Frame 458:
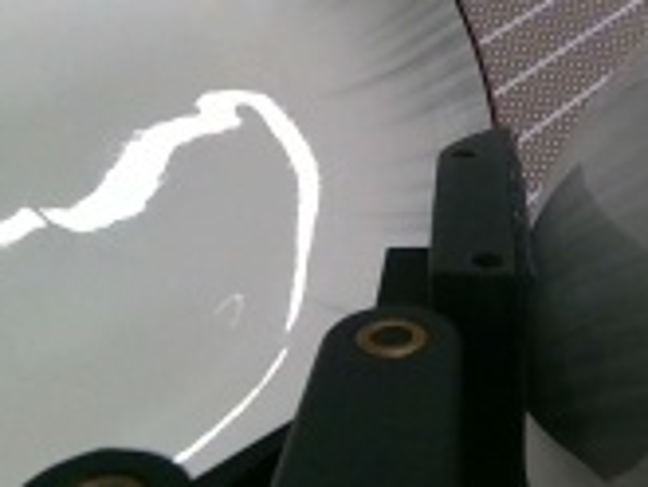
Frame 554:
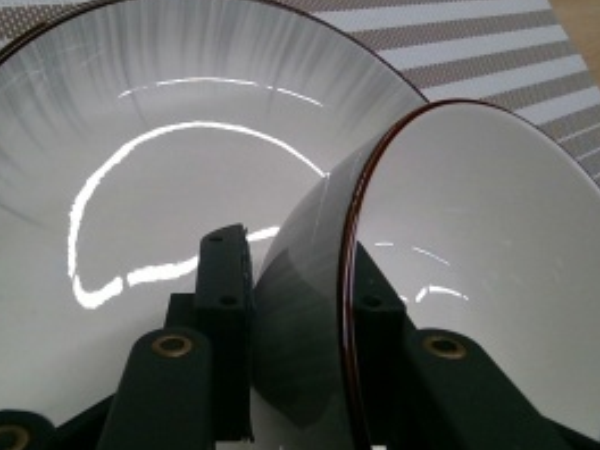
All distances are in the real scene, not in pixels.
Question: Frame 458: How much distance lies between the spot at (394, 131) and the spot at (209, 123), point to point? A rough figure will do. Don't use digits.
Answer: Four centimetres.

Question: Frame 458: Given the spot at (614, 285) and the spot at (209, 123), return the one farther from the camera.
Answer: The spot at (209, 123).

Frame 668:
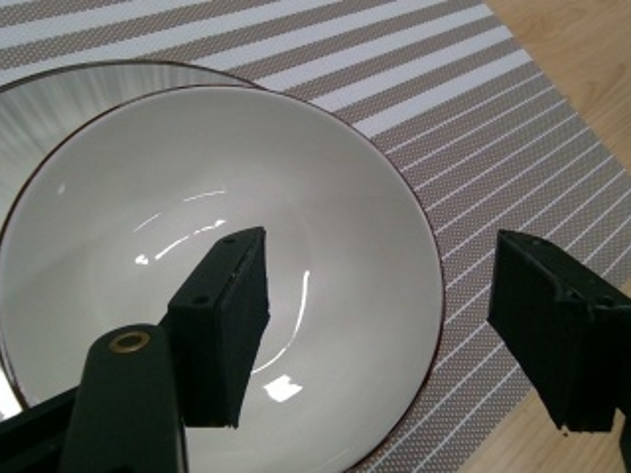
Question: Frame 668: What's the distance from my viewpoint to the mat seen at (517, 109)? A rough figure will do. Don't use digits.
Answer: Twenty-seven centimetres.

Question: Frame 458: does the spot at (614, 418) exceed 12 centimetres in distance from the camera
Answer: No.

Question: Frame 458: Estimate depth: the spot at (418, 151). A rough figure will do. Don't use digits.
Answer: Seventeen centimetres.

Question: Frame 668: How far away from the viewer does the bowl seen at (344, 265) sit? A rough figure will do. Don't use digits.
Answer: Nineteen centimetres.

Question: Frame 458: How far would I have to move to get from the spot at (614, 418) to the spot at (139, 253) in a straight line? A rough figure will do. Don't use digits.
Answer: Eleven centimetres.

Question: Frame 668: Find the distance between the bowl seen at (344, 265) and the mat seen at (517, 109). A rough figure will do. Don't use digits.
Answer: Eighteen centimetres.

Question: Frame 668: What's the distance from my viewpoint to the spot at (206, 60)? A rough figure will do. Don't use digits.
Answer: Twenty-two centimetres.

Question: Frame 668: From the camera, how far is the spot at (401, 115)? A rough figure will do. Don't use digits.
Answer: Twenty-four centimetres.

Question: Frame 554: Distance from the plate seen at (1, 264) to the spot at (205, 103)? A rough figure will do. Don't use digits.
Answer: Eight centimetres.

